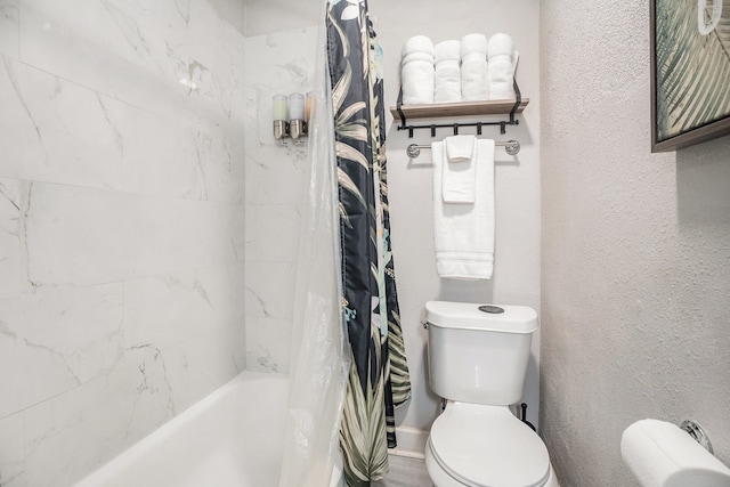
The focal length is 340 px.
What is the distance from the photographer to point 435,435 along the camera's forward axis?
1231 mm

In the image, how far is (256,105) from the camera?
186 cm

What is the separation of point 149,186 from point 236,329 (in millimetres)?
867

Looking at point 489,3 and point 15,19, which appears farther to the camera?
point 489,3

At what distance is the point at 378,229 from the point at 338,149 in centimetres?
41

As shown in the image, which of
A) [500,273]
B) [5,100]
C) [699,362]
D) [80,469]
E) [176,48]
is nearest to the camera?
[699,362]

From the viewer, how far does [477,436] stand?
48.2 inches

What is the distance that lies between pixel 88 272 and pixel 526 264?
175cm

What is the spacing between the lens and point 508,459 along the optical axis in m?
1.09

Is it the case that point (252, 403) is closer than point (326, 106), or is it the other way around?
point (326, 106)

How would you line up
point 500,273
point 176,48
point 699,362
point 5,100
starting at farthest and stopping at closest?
1. point 500,273
2. point 176,48
3. point 5,100
4. point 699,362

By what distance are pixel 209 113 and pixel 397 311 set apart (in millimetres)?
1284

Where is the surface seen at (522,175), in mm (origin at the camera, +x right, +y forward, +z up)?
(765, 1665, 332)

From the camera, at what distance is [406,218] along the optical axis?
1.79m

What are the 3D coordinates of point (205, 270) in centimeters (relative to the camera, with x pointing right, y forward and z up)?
(-73, 158, -13)

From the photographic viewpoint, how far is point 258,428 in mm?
1680

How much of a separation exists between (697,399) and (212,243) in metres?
1.68

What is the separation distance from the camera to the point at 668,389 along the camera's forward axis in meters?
0.71

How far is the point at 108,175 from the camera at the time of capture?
3.67ft

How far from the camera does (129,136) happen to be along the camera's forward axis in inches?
46.8

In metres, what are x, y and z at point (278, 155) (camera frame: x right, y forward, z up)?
(-0.46, 1.84, 0.47)

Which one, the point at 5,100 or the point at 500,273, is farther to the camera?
the point at 500,273

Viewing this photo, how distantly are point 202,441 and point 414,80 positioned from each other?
1.84 meters
